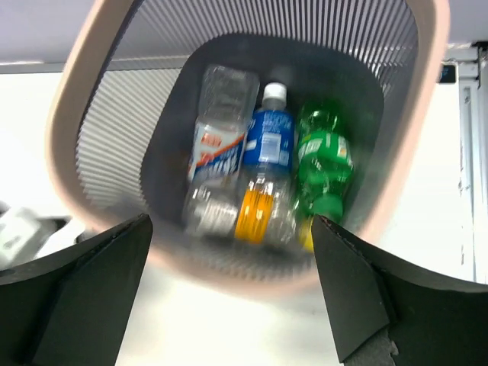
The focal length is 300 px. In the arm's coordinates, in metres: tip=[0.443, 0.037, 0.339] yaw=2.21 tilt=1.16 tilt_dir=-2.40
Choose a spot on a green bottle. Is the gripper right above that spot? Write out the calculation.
Green bottle: at (325, 167)
Where the gripper would land: (272, 242)
Error right in the image ≈ 0.056 m
Error up in the image ≈ 0.087 m
Image right, in the arm's axes = (cos(yaw), sin(yaw)) = (cos(2.21), sin(2.21)) = (-0.597, 0.803)
Image up, in the arm's axes = (-sin(yaw), cos(yaw)) = (-0.803, -0.597)
Move = error right * image right + error up * image up = 0.056 * (-0.597, 0.803) + 0.087 * (-0.803, -0.597) = (-0.103, -0.007) m
Goal = tip + move = (0.443, 0.037) + (-0.103, -0.007) = (0.340, 0.030) m
Distance to move = sqrt((-0.103)^2 + (-0.007)^2) = 0.103 m
Lined up (within 0.02 m)? 0.103 >= 0.02, so no
